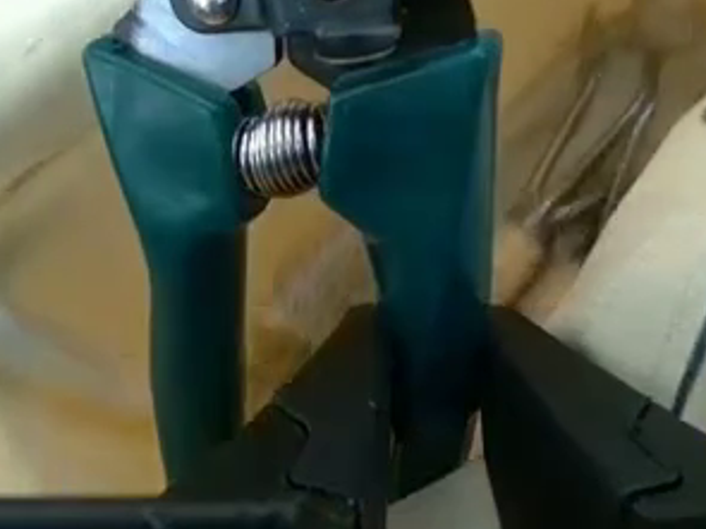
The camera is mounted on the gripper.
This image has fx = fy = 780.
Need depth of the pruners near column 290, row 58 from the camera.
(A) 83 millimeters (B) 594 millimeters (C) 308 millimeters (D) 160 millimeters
A

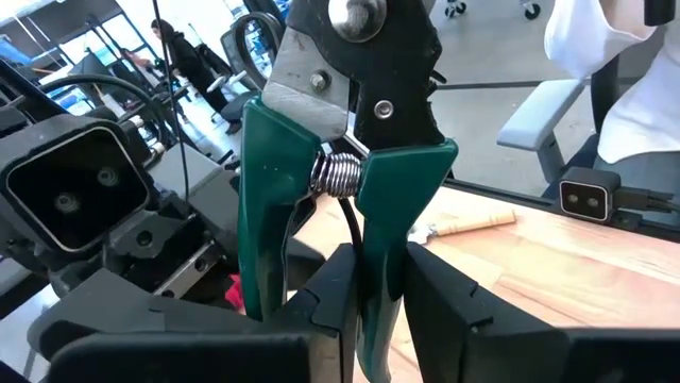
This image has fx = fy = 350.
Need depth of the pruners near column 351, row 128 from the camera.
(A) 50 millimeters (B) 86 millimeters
B

